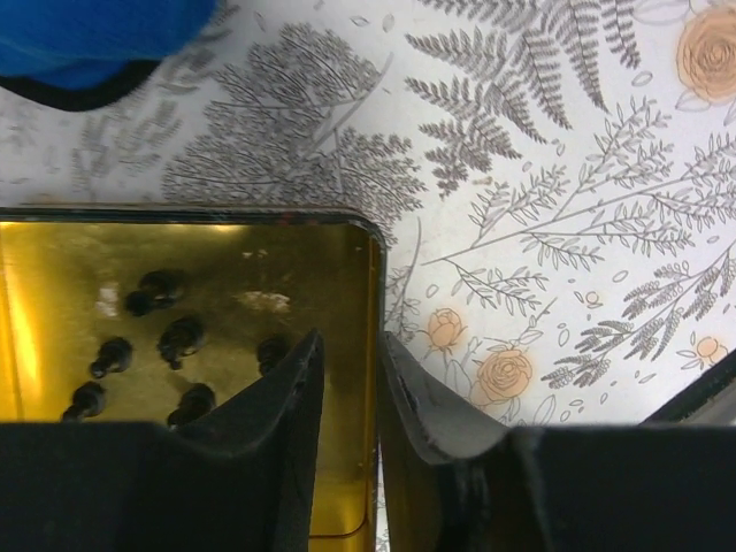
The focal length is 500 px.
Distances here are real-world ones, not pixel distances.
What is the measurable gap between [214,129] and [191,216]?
0.136 feet

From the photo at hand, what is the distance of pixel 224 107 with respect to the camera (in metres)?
0.217

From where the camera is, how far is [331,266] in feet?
0.744

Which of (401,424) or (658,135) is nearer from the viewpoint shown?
(401,424)

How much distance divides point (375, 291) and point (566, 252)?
94 mm

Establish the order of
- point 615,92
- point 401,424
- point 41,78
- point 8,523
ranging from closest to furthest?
point 8,523 → point 401,424 → point 41,78 → point 615,92

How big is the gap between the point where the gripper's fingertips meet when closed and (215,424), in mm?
74

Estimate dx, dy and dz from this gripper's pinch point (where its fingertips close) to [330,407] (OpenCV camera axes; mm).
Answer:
(-13, 44, 91)

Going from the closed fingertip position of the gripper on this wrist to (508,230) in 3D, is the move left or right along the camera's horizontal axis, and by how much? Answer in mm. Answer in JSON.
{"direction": "right", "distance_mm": 71}

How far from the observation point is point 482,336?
0.244m

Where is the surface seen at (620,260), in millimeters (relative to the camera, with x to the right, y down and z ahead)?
(121, -7, 241)

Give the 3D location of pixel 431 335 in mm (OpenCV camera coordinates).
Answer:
(31, 29, 243)

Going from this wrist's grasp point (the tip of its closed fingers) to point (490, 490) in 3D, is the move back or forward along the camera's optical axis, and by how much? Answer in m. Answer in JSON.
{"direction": "back", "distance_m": 0.107}

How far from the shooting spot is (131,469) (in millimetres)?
32

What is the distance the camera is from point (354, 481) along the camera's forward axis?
0.247 meters

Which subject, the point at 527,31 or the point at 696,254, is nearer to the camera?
the point at 527,31

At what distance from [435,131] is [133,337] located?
168 mm

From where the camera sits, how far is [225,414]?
8.4 cm

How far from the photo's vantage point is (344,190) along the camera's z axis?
0.743 feet

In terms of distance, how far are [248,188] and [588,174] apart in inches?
6.13

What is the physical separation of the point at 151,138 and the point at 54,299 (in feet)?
0.283

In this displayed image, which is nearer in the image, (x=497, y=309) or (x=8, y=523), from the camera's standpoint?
(x=8, y=523)

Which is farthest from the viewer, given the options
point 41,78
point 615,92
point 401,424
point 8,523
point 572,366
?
point 572,366

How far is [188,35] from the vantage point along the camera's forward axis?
5.82 inches

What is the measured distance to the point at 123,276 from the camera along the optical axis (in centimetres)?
22.2

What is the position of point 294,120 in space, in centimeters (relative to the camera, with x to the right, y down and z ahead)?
(-3.2, -6.9, 21.9)

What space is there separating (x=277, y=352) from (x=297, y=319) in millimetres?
19
